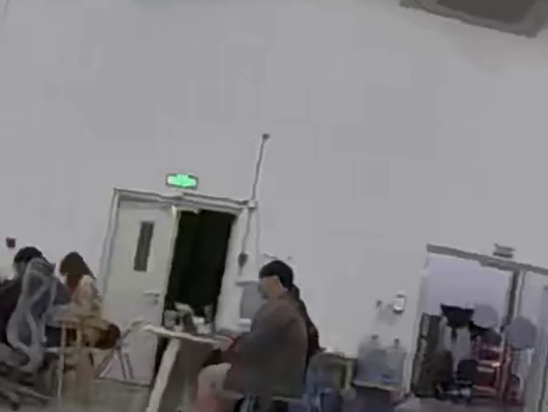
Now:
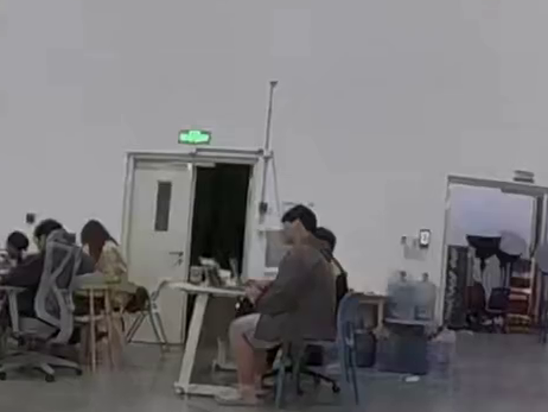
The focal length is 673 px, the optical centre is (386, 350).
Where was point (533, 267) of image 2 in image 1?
[503, 341]
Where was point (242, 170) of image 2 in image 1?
[225, 219]
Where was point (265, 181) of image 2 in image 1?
[246, 232]
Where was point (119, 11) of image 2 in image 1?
[122, 46]
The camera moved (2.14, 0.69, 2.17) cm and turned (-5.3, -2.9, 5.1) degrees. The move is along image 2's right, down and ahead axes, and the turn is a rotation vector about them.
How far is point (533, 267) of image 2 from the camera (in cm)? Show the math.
Same point in image 1: (503, 341)
Lens distortion: small
Without the rotation = (503, 341) rotated by (5.3, 2.9, -5.1) degrees = (535, 266)
Shift in x = 535 - 533 = 2 px, too small to triangulate
Depth: about 810.1 cm
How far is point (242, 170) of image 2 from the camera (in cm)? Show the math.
Same point in image 1: (225, 219)
Lens distortion: too large to triangulate
Depth: about 702.1 cm
